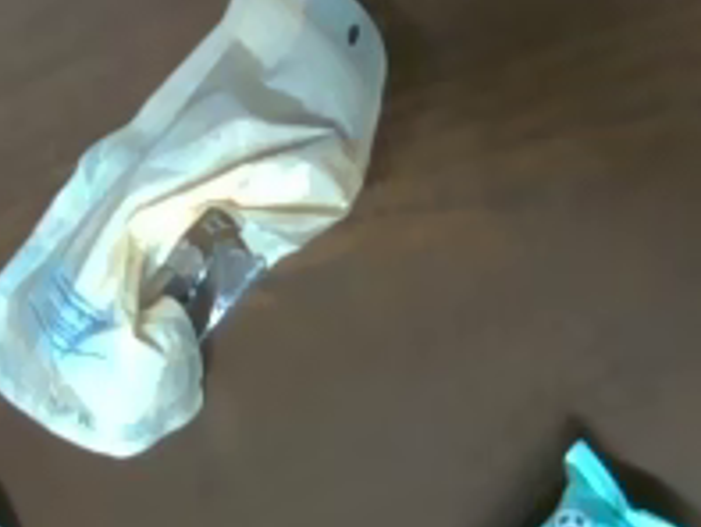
Give the depth of the spot at (x=193, y=329) relative to the camera. Give it in cm.
46.9 centimeters
How far back from the lens is the crumpled cream packet @ (x=161, y=240) in cm? If something is missing from the image, reply "None".
44.4 centimeters
